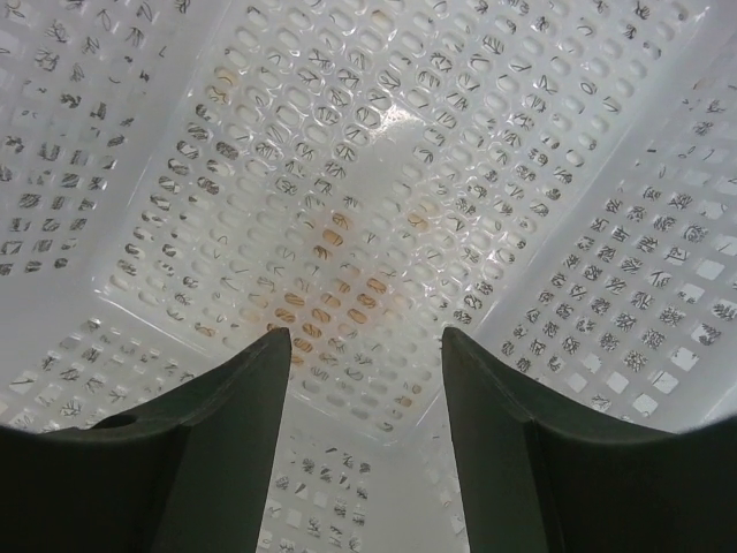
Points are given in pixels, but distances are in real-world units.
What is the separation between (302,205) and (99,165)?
0.098 m

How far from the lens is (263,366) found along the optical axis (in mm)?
113

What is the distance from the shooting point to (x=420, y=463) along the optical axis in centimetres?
25.4

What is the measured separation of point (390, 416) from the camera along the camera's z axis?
10.06 inches

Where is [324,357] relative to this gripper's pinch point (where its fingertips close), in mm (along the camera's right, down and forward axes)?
(-23, 22, 95)

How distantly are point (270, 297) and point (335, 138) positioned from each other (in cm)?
8.6

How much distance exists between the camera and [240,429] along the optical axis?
0.306 ft

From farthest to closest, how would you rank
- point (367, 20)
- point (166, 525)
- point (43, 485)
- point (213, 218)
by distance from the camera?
1. point (213, 218)
2. point (367, 20)
3. point (166, 525)
4. point (43, 485)

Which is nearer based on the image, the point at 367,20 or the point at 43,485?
the point at 43,485

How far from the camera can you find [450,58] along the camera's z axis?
20.7cm

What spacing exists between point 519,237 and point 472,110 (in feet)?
0.222

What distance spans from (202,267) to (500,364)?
16.9 centimetres

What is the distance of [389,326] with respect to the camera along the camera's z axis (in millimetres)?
241

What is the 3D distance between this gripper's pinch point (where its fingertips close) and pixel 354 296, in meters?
0.088

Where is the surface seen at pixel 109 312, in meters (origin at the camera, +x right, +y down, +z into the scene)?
(-0.133, 0.016, 0.231)

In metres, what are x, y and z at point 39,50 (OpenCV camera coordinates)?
(-0.147, -0.104, 0.200)

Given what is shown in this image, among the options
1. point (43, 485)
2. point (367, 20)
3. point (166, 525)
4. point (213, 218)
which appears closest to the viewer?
point (43, 485)

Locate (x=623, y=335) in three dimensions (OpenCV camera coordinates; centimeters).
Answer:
(10.5, 2.2, 18.6)

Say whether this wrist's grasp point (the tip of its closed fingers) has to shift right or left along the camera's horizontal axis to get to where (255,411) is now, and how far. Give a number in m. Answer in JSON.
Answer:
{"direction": "left", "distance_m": 0.025}

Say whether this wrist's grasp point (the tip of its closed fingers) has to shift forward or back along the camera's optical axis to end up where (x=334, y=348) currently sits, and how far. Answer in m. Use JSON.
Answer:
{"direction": "forward", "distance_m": 0.094}

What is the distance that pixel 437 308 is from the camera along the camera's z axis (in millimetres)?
239

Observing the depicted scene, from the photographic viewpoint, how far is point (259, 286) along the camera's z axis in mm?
232

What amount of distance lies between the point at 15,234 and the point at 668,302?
27.9cm

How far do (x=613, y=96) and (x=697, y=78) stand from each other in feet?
0.133

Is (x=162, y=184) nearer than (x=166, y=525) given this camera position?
No

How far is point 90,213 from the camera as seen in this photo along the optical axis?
0.220 m
